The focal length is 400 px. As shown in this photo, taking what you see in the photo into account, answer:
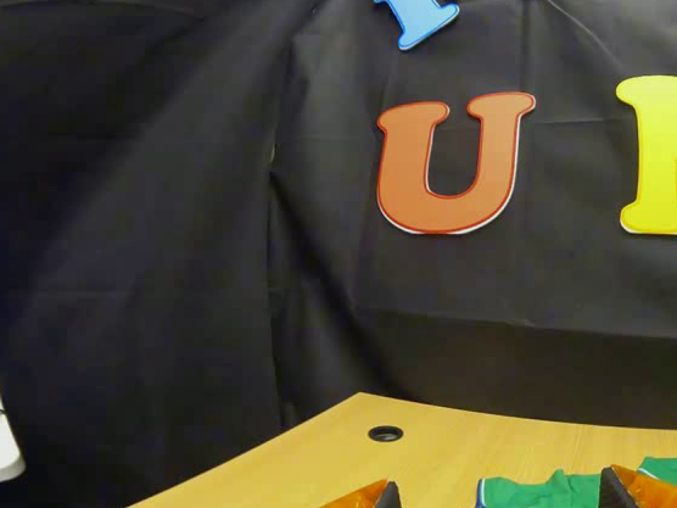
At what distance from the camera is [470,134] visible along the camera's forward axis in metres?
0.643

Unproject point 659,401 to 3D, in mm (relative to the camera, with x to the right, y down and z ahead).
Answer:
(475, 257, 404)

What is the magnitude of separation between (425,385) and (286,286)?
0.382 metres

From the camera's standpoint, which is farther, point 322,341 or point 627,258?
point 322,341

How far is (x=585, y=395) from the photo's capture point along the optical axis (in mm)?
477

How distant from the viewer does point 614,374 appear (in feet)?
1.483

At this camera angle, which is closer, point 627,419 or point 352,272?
point 627,419

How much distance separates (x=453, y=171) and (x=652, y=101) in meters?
0.369

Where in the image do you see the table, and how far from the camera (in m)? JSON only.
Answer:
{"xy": [434, 457], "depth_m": 0.453}

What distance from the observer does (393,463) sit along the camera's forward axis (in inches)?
17.61

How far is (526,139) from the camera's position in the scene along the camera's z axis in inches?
22.37

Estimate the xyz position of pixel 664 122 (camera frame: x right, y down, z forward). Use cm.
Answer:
(46.2, -26.0, 41.5)

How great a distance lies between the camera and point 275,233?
0.865 metres

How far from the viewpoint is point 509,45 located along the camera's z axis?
611 mm

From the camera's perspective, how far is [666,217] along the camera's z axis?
0.417 metres

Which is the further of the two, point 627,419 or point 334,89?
point 334,89

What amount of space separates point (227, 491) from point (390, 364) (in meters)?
0.401

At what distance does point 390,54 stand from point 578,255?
62.6 centimetres
